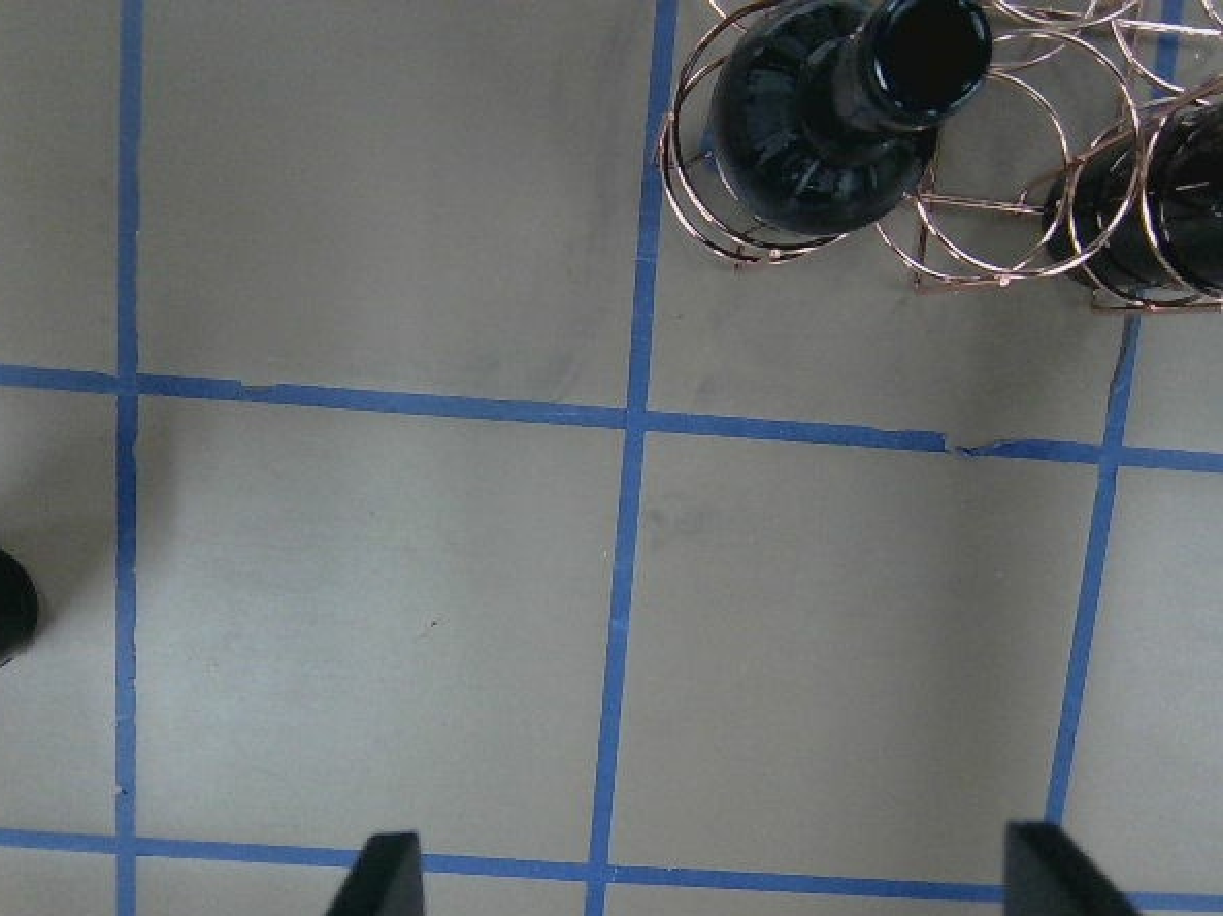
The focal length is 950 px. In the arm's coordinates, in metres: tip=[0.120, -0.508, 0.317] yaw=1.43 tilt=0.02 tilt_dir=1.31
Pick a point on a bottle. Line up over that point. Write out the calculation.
Bottle: at (834, 93)
Where the gripper would land: (648, 552)
Gap right in the picture ≈ 0.040 m
Gap up in the picture ≈ 0.149 m
Picture right, in the arm's axes = (cos(yaw), sin(yaw)) = (cos(1.43), sin(1.43)) = (0.140, 0.990)
Picture up, in the arm's axes = (-sin(yaw), cos(yaw)) = (-0.990, 0.140)
Move = gap right × picture right + gap up × picture up = 0.040 × (0.140, 0.990) + 0.149 × (-0.990, 0.140) = (-0.142, 0.060) m
New position = tip + move = (0.120, -0.508) + (-0.142, 0.060) = (-0.022, -0.448) m
Length of the move = √((-0.142)² + 0.060²) = 0.154 m
Lined up to begin with (within 0.02 m)? 0.154 ≥ 0.02, so no
